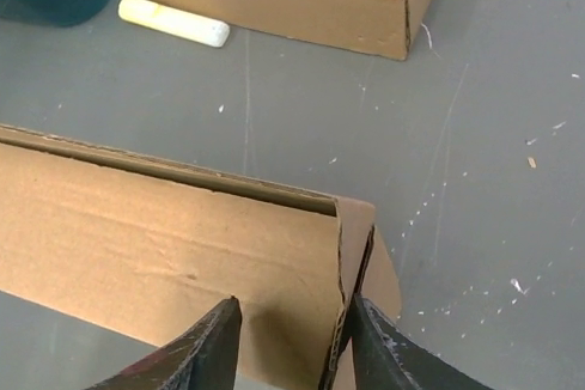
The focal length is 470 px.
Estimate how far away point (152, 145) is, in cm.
40.8
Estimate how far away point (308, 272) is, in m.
0.153
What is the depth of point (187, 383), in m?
0.086
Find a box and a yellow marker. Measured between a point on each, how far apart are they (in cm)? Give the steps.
Box: pixel (130, 243), depth ≈ 17.2 cm
Yellow marker: pixel (141, 12), depth ≈ 43.1 cm
Gap across the image ≈ 23.2 cm
Depth gap = 43.1 - 17.2 = 25.9 cm
Distance = √(gap across the image² + depth gap²) = √(23.2² + 25.9²) = 34.8 cm
